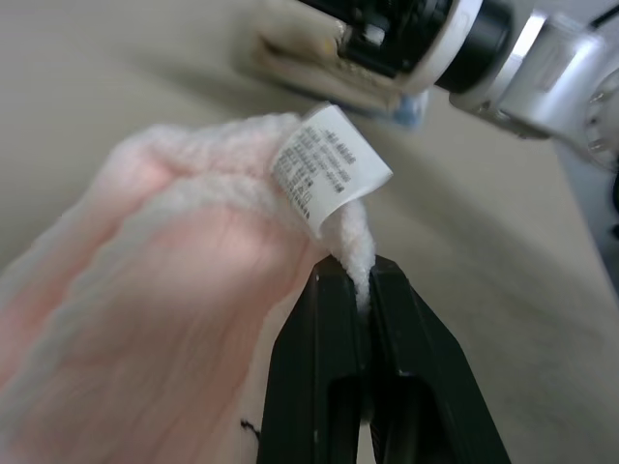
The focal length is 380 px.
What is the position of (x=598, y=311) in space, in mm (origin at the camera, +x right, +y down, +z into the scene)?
(231, 63, 301)

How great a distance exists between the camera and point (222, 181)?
112mm

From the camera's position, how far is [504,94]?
0.610 ft

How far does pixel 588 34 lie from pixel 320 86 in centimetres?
22.2

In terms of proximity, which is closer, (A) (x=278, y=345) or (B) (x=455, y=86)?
(A) (x=278, y=345)

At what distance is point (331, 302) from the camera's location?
69 mm

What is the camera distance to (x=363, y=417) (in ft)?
0.220

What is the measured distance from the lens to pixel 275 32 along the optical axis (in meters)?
0.331

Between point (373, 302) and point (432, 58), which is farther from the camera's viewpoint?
point (432, 58)

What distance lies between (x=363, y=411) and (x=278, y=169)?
6.1 cm

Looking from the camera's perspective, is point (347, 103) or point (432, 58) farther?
point (347, 103)

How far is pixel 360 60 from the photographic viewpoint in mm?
174

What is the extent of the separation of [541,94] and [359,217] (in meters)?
0.155

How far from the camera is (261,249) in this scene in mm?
112

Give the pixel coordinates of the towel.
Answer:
[175,330]

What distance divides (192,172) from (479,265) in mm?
243

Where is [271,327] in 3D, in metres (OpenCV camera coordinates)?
(-0.009, 0.022, 0.090)

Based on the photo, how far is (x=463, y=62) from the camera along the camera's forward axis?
180mm

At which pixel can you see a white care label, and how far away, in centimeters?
(328,167), 8.9 centimeters
